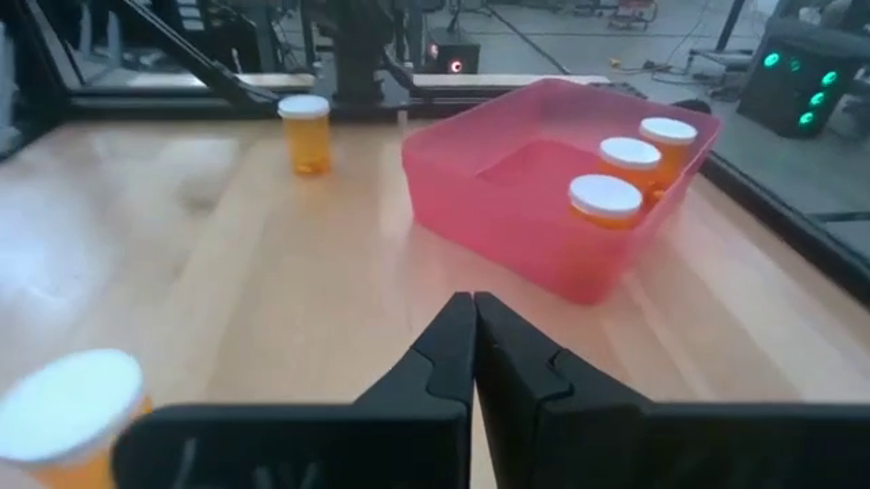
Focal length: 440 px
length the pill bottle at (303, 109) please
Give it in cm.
about 7.4 centimeters

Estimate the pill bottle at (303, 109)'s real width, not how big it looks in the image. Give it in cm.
about 4.1 centimeters

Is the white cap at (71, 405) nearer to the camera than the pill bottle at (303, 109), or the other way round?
the white cap

